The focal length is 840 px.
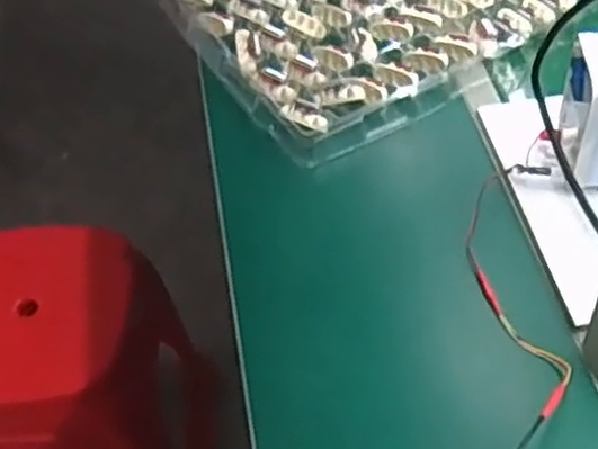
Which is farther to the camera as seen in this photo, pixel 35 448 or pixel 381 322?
pixel 35 448

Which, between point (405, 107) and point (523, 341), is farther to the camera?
point (405, 107)

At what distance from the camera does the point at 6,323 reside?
43.28 inches

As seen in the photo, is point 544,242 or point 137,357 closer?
point 544,242

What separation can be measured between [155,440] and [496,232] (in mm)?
674

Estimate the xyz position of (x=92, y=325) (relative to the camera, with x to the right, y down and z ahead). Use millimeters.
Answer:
(-251, 123, 1069)

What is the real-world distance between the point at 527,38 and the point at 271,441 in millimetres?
563

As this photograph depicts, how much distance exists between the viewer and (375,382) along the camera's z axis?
74.1 centimetres

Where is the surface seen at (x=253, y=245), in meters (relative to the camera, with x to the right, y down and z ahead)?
(-0.043, 0.020, 0.830)

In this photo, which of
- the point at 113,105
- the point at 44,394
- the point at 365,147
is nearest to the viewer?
the point at 365,147

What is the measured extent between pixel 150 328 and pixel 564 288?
0.61 metres

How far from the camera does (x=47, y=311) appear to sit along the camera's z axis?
3.605 ft

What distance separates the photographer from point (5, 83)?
6.017 feet

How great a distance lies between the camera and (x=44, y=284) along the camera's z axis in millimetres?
1109

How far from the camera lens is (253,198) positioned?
0.86 metres

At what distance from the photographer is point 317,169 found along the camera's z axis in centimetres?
88.8

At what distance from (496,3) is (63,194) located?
108.9cm

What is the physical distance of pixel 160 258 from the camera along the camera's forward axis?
1806mm

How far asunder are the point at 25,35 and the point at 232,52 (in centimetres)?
108.3

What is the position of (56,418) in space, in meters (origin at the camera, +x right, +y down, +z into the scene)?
(-0.291, 0.232, 1.065)

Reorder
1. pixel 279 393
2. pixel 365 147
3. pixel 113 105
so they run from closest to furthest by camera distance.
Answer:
pixel 279 393, pixel 365 147, pixel 113 105

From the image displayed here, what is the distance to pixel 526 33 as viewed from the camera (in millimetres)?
978

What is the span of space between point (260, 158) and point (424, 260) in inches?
8.50
